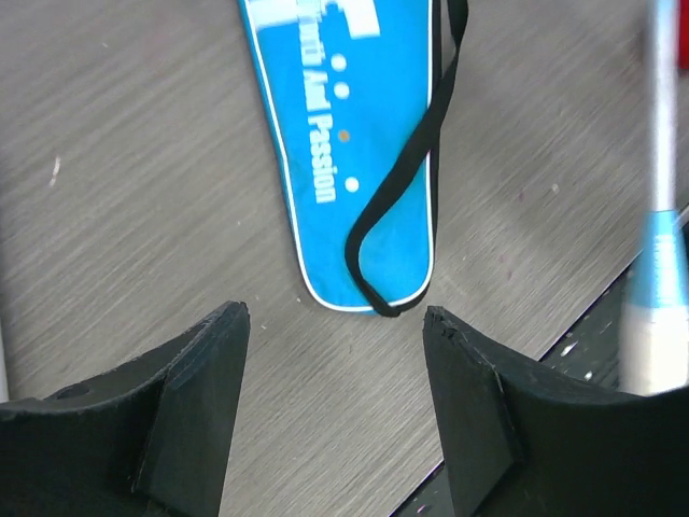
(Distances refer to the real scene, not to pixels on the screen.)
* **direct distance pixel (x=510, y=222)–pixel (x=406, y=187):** 11 centimeters
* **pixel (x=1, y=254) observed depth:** 31 centimeters
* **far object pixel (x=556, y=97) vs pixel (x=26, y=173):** pixel (x=556, y=97)
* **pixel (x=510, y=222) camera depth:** 37 centimeters
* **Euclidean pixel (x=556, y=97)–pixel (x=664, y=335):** 28 centimeters
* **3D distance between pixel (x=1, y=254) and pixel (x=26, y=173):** 6 centimeters
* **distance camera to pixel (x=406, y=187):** 32 centimeters
